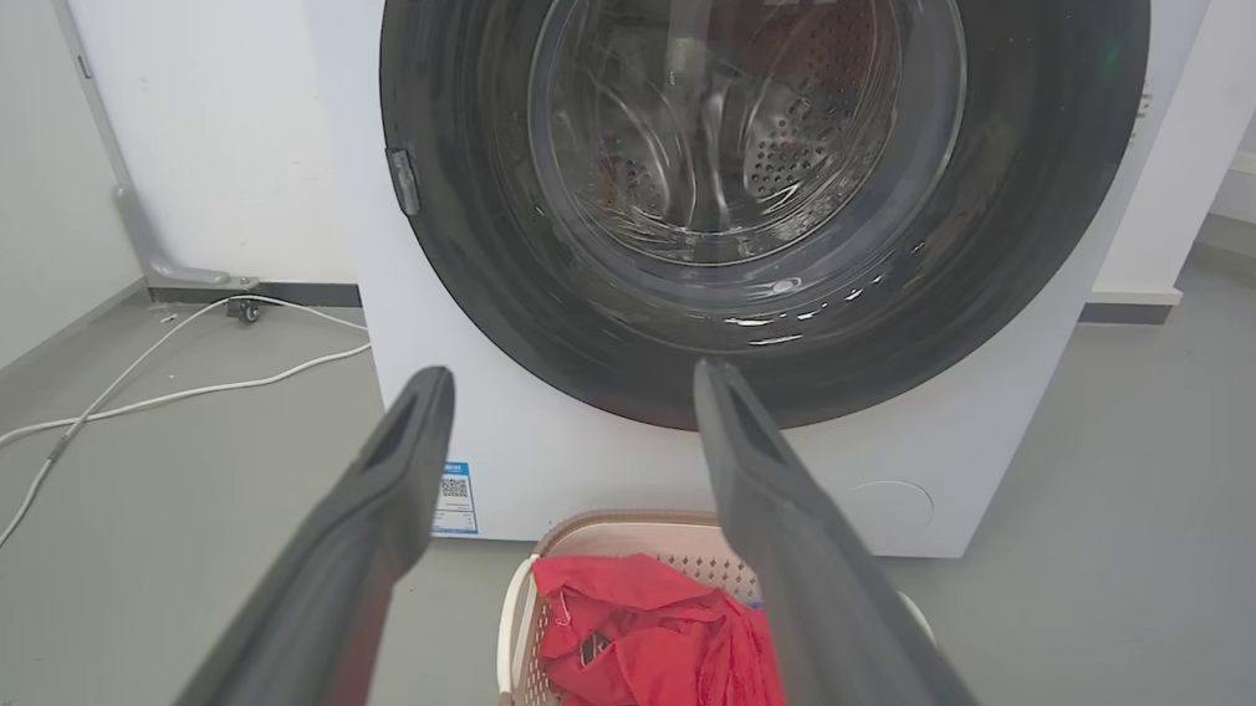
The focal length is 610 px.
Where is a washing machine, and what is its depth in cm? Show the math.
Location: (736, 134)
Endpoints: (350, 233), (1113, 233)
Span in the image = 1113 - 350 = 763 px
Actual span ~ 59.7 cm
Distance = focal length * actual span / span in the image = 610 * 59.7 / 763 = 47.7 cm
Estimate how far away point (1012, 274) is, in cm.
43.0
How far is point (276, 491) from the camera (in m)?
0.785
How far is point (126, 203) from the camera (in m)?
1.080
